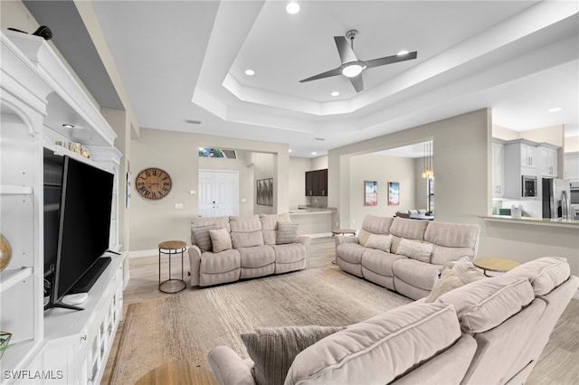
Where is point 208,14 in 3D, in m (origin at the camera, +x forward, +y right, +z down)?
(2.08, -0.68, -1.48)

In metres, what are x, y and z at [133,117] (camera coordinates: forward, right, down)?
(4.29, -2.68, -1.30)

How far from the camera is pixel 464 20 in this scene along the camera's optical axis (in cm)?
263

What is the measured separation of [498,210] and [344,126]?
3.31m

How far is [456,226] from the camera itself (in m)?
3.31

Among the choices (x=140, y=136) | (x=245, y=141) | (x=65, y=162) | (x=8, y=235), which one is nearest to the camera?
(x=8, y=235)

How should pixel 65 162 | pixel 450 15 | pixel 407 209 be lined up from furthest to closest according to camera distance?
1. pixel 407 209
2. pixel 450 15
3. pixel 65 162

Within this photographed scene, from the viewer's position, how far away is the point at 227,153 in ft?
32.0

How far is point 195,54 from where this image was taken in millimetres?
2648

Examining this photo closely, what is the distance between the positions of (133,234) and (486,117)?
22.5 ft

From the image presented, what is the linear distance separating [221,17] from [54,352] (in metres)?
2.74

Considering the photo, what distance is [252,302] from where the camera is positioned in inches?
121

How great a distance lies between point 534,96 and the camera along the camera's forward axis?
371 cm

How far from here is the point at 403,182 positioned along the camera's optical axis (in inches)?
376

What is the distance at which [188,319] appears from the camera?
8.72 feet

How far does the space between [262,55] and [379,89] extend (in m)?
2.11

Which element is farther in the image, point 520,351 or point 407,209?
point 407,209

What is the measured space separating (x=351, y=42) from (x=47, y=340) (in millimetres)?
3599

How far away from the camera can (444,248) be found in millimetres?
3266

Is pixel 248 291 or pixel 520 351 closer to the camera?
pixel 520 351

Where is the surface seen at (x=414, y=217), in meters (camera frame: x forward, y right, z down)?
(7.20, 3.61, 0.72)

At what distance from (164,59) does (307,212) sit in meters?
5.28
